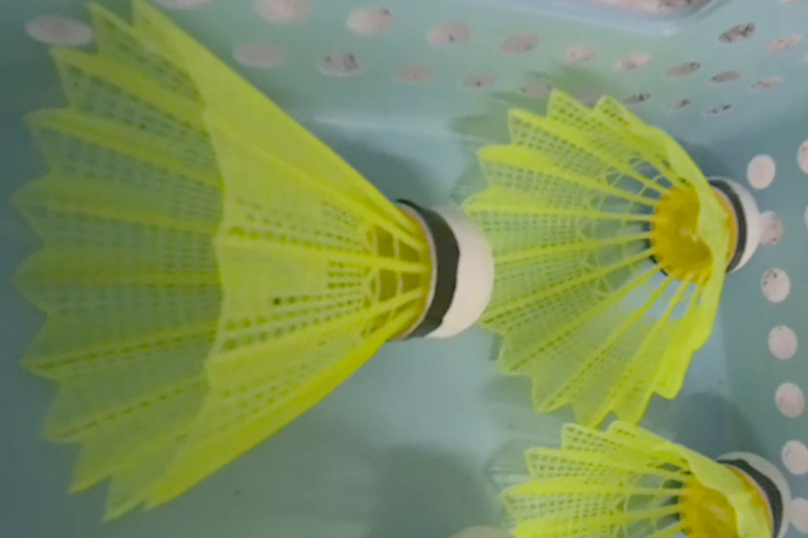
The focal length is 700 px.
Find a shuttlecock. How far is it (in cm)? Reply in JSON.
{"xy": [225, 270], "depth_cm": 8.2}
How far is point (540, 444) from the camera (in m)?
0.17
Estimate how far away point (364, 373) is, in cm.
14.9
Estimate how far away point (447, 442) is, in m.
0.16
